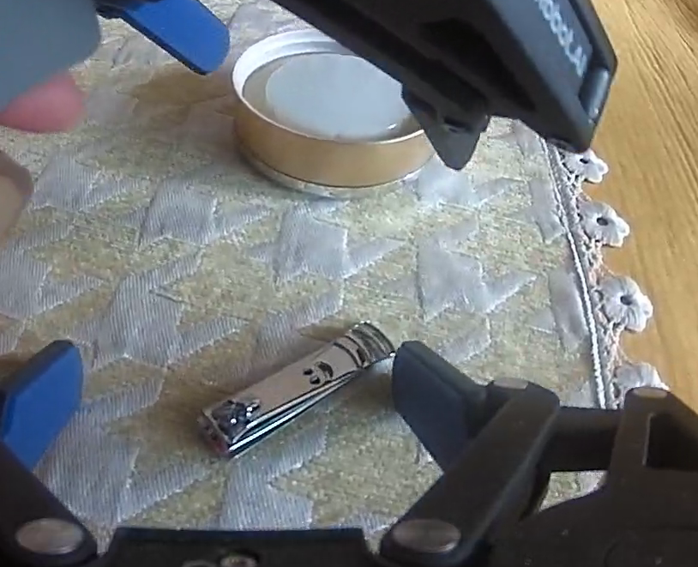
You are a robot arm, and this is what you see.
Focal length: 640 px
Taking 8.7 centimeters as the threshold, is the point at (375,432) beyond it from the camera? Yes.
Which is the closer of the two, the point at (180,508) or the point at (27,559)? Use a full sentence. In this photo, of the point at (180,508) and the point at (27,559), the one closer to the camera is the point at (27,559).
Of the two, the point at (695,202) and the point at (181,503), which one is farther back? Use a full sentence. Between the point at (181,503) and the point at (695,202), the one that lies farther from the camera is the point at (695,202).
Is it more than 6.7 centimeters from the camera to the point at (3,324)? Yes.
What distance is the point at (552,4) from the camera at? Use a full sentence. The depth of the point at (552,4) is 7.9 centimeters.
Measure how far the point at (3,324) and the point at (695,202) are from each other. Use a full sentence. A string stretched from the point at (3,324) to the point at (695,202) would measure 25.7 centimeters.
